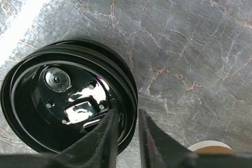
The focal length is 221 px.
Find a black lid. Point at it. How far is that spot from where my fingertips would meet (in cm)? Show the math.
Where the fingertips would meet: pixel (128, 114), depth ≈ 14.9 cm
Black lid: pixel (64, 97), depth ≈ 15.9 cm
Ahead = object depth − fingertip depth = 15.9 − 14.9 = 1.0 cm
Right of the fingertips ≈ -4.6 cm
Down from the fingertips ≈ -1.1 cm
Straight-line distance = √(ahead² + right² + down²) = √(1.0² + (-4.6)² + (-1.1)²) = 4.8 cm
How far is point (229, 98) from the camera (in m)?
0.20
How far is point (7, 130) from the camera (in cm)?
21.1
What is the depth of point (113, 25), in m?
0.17
